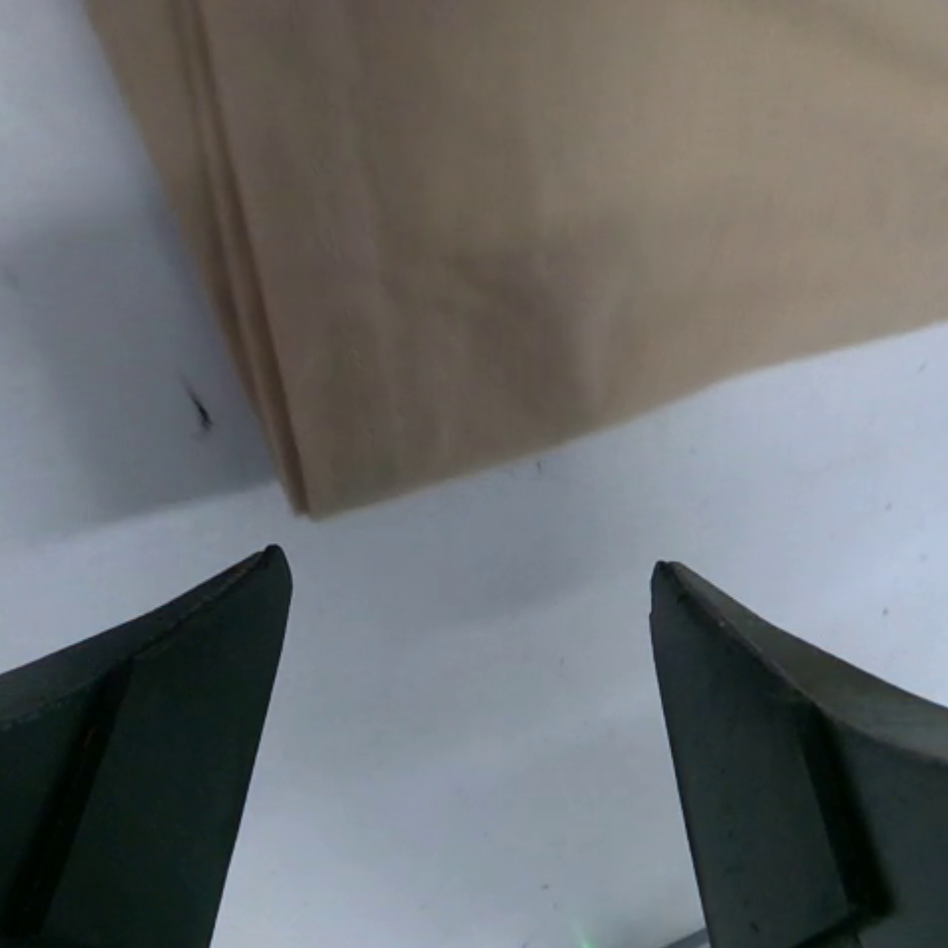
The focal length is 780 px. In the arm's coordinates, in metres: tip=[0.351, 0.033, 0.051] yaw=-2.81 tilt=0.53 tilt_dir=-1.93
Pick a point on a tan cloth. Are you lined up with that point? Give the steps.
Tan cloth: pixel (486, 228)
Going straight down, the gripper lands at: (421, 492)
Error right in the picture ~ 0.016 m
Error up in the picture ~ 0.057 m
Picture right, in the arm's axes = (cos(yaw), sin(yaw)) = (cos(-2.81), sin(-2.81)) = (-0.946, -0.326)
Picture up, in the arm's axes = (-sin(yaw), cos(yaw)) = (0.326, -0.946)
Move = error right * picture right + error up * picture up = 0.016 * (-0.946, -0.326) + 0.057 * (0.326, -0.946) = (0.003, -0.059) m
Target = tip + move = (0.351, 0.033) + (0.003, -0.059) = (0.354, -0.026) m
Length of the move = sqrt(0.003**2 + (-0.059)**2) = 0.059 m
Lined up (within 0.02 m)? 0.059 >= 0.02, so no
